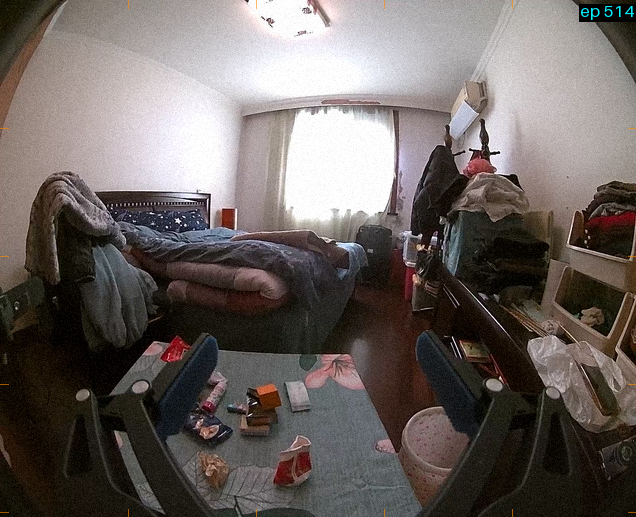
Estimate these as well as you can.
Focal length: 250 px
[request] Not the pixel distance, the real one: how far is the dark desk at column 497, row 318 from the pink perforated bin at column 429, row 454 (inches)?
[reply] 18.2in
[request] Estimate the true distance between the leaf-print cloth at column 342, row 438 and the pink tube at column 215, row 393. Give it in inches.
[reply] 10.2in
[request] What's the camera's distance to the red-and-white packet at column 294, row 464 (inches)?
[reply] 10.1in
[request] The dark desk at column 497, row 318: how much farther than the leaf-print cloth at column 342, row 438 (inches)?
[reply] 9.3in
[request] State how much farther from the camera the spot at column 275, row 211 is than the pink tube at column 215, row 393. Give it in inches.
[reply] 121.9in
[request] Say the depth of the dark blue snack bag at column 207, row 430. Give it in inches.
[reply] 12.3in
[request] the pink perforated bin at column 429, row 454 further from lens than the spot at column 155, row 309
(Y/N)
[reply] N
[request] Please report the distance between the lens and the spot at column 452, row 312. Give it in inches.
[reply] 41.5in
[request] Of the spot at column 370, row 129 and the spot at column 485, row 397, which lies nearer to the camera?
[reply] the spot at column 485, row 397
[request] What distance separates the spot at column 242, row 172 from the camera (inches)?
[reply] 140.5in
